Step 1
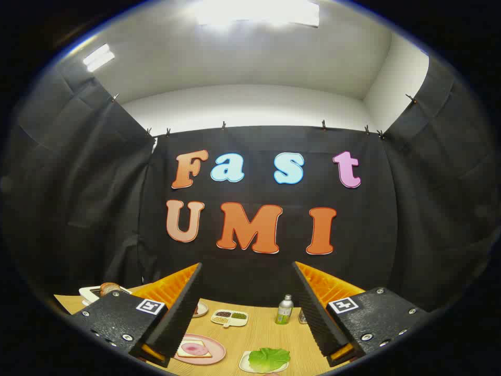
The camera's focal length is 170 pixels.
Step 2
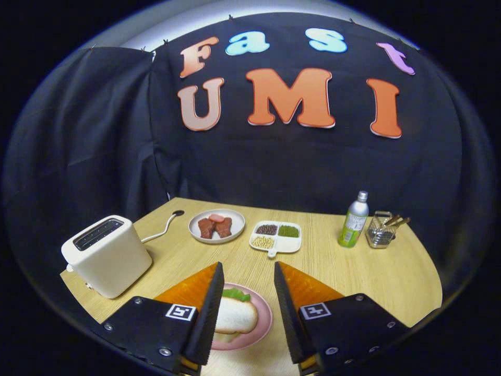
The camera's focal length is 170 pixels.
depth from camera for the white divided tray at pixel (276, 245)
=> 0.48 meters
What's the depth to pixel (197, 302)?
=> 0.07 meters
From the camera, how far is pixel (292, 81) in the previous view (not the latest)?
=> 2.11 meters
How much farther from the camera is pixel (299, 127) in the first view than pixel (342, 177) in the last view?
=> 0.65 meters
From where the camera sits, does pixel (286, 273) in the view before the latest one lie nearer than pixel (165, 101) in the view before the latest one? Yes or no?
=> yes
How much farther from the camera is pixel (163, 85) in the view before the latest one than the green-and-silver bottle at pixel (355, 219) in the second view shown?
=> 1.72 meters
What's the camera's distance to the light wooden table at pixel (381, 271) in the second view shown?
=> 0.32 meters
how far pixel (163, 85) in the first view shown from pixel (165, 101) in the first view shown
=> 0.39 meters
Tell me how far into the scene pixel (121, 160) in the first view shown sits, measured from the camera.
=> 1.07 meters
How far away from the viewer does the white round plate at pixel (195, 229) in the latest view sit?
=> 0.59 meters
